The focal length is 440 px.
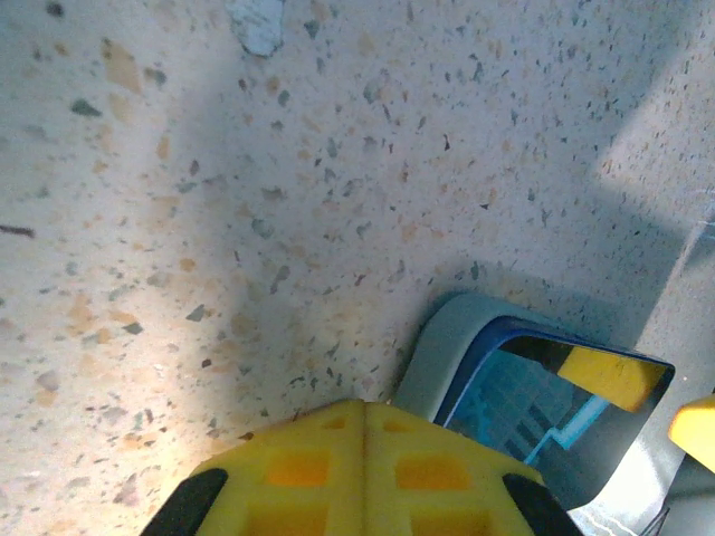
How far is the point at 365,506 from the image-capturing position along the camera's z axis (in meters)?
0.056

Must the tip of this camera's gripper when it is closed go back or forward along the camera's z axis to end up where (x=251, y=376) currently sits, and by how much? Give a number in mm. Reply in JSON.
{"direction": "back", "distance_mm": 20}

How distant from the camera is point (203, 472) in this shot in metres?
0.063

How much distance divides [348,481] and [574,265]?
0.377 feet

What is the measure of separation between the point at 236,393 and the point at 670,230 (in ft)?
0.707

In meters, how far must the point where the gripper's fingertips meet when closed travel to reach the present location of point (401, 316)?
0.025

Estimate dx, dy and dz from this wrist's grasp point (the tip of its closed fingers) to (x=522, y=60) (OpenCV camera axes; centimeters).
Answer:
(3.4, -7.9, 0.0)

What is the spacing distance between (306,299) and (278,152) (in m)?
0.025

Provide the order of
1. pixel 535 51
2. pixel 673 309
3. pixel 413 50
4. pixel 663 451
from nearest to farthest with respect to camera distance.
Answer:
pixel 413 50 < pixel 535 51 < pixel 673 309 < pixel 663 451

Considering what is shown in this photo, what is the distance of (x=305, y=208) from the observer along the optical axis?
0.070 meters

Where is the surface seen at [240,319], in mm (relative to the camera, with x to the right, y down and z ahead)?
(-18, 8, 68)

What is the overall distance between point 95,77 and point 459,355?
0.075m

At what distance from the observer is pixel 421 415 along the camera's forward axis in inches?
3.60

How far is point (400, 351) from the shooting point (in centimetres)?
9.7

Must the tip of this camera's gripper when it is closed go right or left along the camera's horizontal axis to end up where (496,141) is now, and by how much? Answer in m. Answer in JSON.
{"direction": "right", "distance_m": 0.030}

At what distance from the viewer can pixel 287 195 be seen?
0.067m

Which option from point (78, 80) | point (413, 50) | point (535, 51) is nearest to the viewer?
point (78, 80)

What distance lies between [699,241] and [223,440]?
281 millimetres

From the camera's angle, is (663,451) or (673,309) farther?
(663,451)

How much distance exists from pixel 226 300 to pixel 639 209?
0.166 meters

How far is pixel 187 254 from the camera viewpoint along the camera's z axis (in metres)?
0.060

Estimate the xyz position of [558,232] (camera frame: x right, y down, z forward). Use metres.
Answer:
(0.060, -0.010, 0.129)

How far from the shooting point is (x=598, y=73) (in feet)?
0.379

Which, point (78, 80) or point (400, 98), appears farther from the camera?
point (400, 98)

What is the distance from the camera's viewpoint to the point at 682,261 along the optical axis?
23.3cm

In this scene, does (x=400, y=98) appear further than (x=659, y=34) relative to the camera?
No

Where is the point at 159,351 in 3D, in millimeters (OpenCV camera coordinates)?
(-28, 12, 61)
